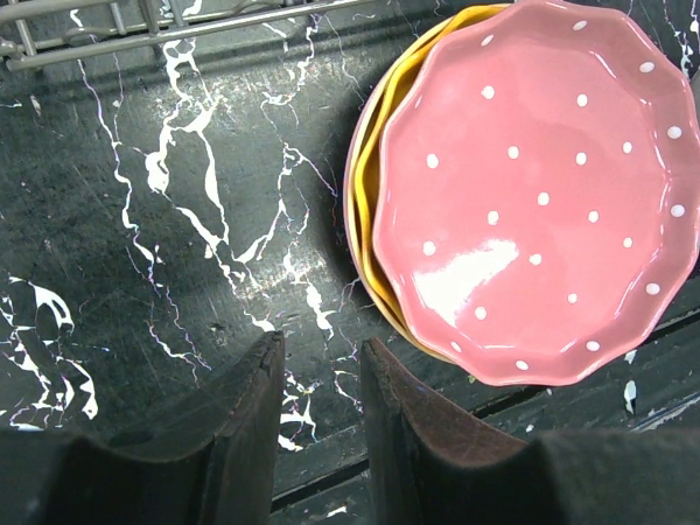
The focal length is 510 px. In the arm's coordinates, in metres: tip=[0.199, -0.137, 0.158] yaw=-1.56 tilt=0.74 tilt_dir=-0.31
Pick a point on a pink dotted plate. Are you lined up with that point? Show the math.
Pink dotted plate: pixel (545, 160)
Going straight down, the gripper lands at: (251, 271)
Error right in the picture ≈ 0.150 m
Error up in the picture ≈ 0.062 m
Picture right, in the arm's axes = (cos(yaw), sin(yaw)) = (cos(-1.56), sin(-1.56)) = (0.011, -1.000)
Picture up, in the arm's axes = (-sin(yaw), cos(yaw)) = (1.000, 0.011)
Move = error right × picture right + error up × picture up = 0.150 × (0.011, -1.000) + 0.062 × (1.000, 0.011) = (0.064, -0.149) m
Goal = tip + move = (0.199, -0.137) + (0.064, -0.149) = (0.263, -0.286) m
Length of the move = √(0.064² + (-0.149)²) = 0.162 m
Lined up (within 0.02 m)? 0.162 ≥ 0.02, so no
